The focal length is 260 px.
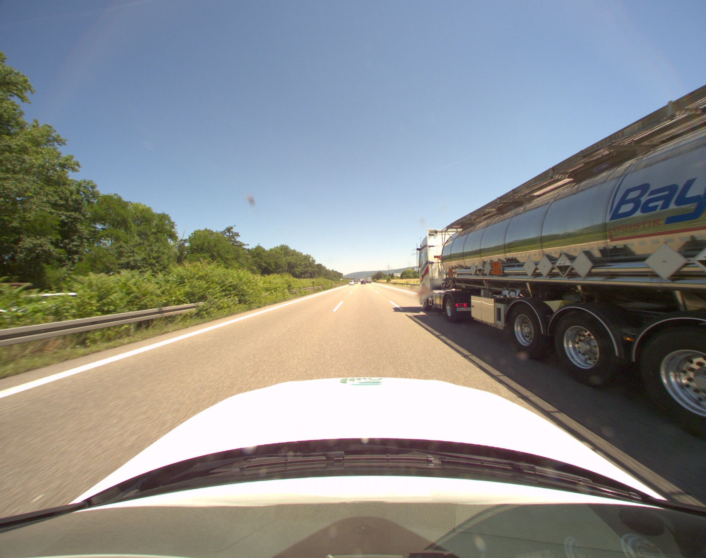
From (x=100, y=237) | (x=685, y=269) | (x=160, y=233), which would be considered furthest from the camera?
(x=160, y=233)

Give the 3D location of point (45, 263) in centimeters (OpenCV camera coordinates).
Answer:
(-2972, -131, 2510)

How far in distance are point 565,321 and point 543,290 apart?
1143mm

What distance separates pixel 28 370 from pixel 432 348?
7666 millimetres

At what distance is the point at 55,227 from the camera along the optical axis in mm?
26977

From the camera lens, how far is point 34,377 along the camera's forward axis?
440 centimetres

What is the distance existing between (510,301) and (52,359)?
1003cm

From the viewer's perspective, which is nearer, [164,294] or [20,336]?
[20,336]

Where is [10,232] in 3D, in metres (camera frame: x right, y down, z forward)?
(-31.37, -3.97, 23.87)

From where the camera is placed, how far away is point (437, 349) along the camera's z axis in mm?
5818

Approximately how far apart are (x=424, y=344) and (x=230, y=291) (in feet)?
36.2

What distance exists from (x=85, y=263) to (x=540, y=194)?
46.1 meters

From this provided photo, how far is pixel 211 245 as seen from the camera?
5611 centimetres

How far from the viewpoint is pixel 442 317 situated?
10.8 meters

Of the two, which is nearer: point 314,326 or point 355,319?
point 314,326

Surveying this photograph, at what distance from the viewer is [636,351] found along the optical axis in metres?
3.10

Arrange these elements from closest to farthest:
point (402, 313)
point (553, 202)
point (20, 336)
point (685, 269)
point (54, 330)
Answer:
point (685, 269)
point (553, 202)
point (20, 336)
point (54, 330)
point (402, 313)

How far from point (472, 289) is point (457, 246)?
5.21 ft

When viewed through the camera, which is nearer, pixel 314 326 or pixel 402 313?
pixel 314 326

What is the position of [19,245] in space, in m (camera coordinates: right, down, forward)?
(-30.70, -2.82, 23.97)

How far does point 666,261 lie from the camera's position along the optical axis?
275 cm

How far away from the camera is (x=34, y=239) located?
23.4 metres

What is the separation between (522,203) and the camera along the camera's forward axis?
6233 mm
